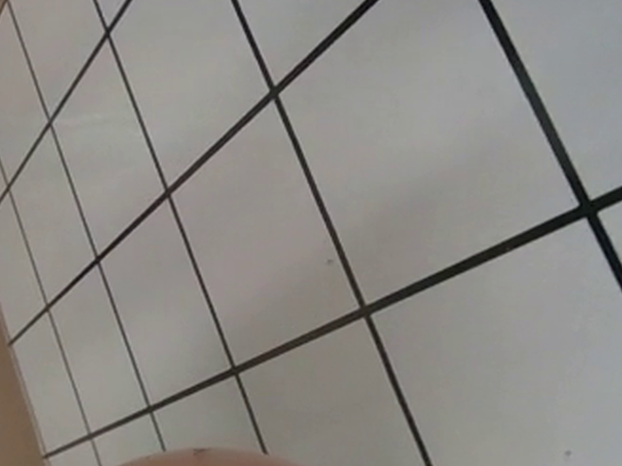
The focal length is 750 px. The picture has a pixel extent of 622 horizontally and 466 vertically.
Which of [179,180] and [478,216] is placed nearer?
[478,216]

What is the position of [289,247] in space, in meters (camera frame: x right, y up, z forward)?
(-0.010, -0.006, 0.333)

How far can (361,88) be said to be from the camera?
0.948 ft

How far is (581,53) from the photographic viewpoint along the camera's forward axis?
230 mm

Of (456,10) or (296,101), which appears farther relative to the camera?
(296,101)

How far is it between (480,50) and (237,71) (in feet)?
0.404

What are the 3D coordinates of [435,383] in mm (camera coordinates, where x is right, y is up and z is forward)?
(45, -56, 286)

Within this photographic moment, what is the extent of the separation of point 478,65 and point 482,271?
6.8 cm

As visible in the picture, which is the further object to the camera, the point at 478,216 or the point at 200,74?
the point at 200,74

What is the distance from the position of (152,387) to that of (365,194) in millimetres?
213

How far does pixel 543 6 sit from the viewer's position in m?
0.236

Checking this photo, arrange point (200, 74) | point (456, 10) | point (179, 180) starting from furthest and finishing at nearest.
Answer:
point (179, 180)
point (200, 74)
point (456, 10)

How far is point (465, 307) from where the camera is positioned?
272mm

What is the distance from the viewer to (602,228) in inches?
9.19

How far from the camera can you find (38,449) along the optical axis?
59.9 cm

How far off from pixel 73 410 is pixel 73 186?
0.173 m

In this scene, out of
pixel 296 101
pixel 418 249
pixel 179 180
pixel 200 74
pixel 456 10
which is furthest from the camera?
pixel 179 180

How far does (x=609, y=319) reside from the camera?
23.6 cm

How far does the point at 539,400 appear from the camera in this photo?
256 mm

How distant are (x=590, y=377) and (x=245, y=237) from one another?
0.542 feet

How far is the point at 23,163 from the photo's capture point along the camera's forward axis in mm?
527

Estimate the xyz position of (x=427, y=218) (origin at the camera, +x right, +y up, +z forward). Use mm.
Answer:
(41, 5, 277)

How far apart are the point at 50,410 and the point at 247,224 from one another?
31.3cm
